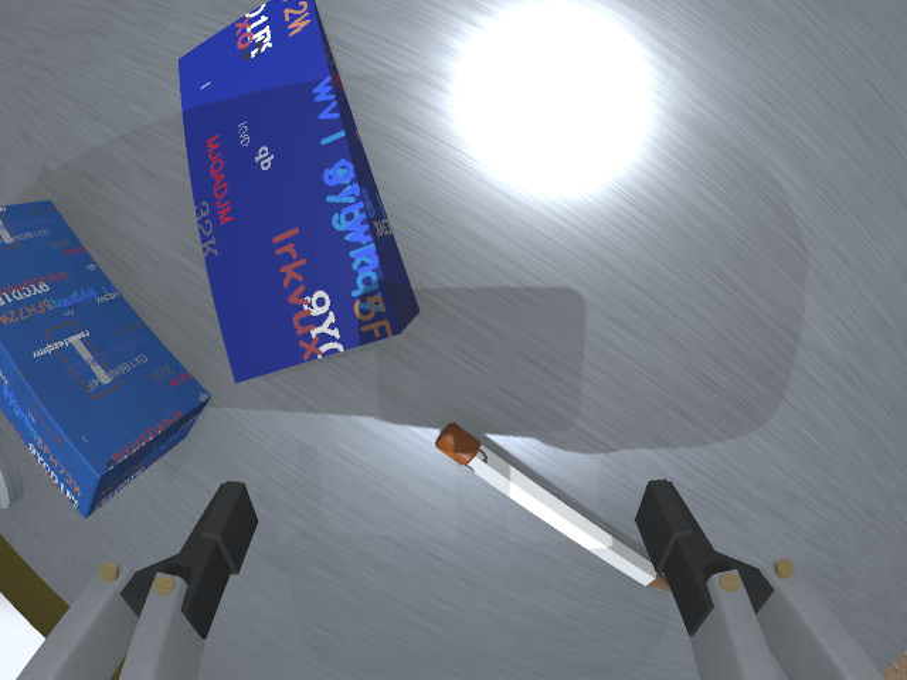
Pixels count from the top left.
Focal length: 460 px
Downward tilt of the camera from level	71°
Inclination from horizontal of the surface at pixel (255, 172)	12°
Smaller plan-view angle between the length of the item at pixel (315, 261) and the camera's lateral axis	71°
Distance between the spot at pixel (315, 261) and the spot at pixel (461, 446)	3.0 inches
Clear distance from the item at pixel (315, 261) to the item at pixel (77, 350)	1.5 inches
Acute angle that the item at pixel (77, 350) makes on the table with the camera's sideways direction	43°
